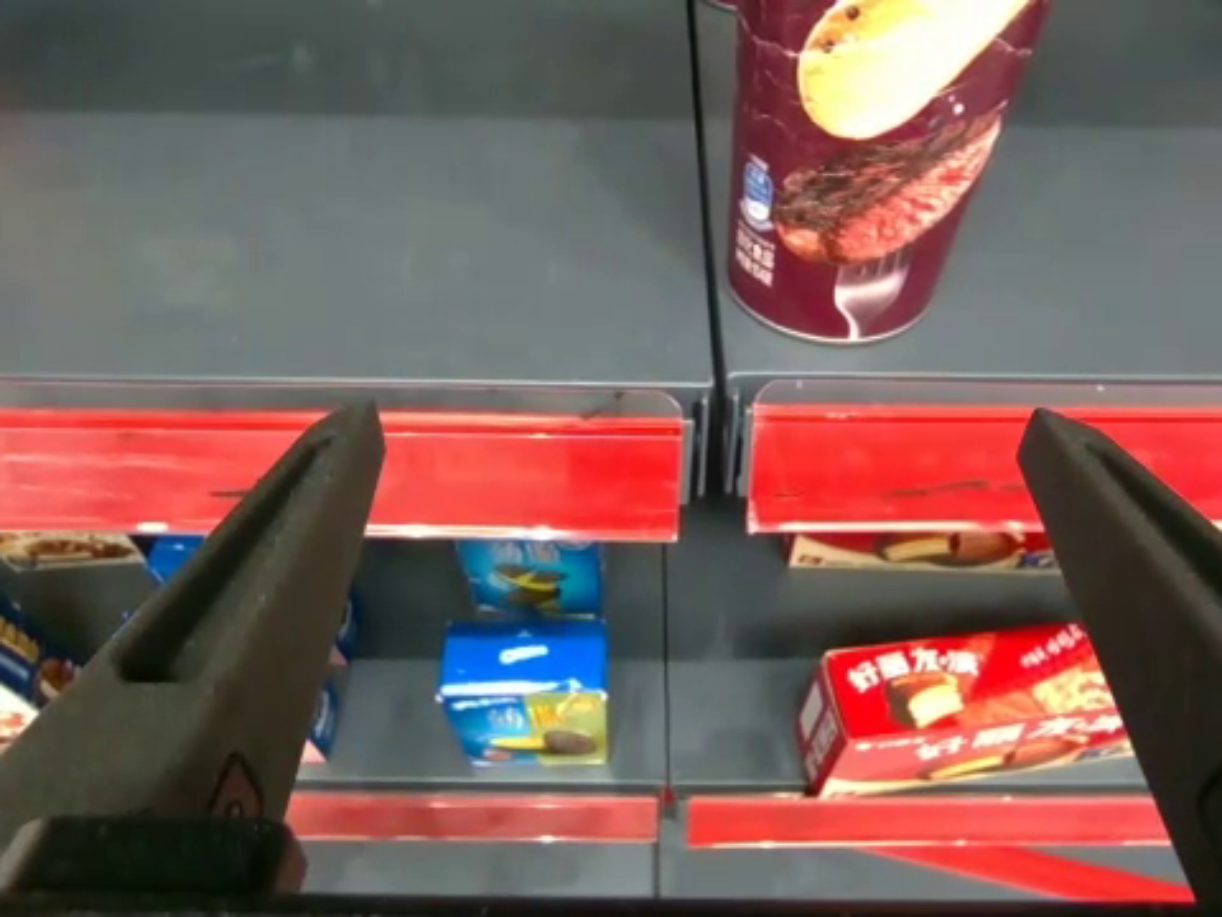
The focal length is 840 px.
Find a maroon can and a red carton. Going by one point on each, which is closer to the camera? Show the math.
Maroon can: pixel (874, 77), depth ≈ 18.1 cm
Red carton: pixel (943, 709), depth ≈ 47.9 cm
Depths: 18.1 < 47.9
Closer to the camera: maroon can
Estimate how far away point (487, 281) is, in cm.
26.0
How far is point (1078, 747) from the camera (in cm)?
52.2
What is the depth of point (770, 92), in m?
0.19
